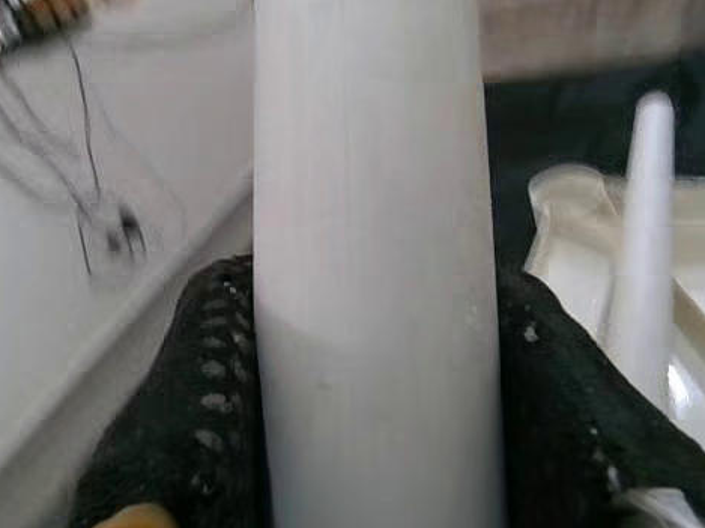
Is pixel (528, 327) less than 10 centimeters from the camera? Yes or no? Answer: Yes
